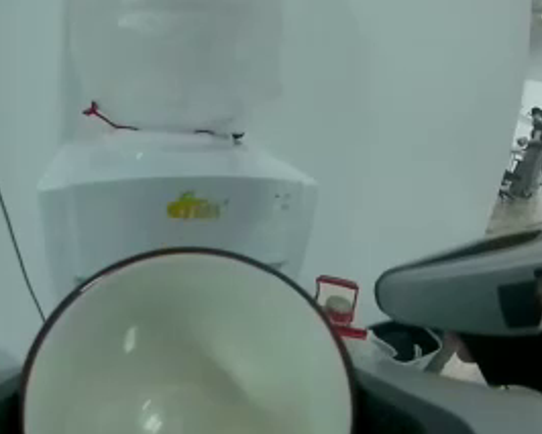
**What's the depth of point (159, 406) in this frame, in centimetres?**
9.0 centimetres

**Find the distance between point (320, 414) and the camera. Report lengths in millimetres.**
89 millimetres

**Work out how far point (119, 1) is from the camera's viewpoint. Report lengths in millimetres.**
228 millimetres

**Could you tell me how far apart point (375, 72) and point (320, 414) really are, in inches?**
29.4 inches

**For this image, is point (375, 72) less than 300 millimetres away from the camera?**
no

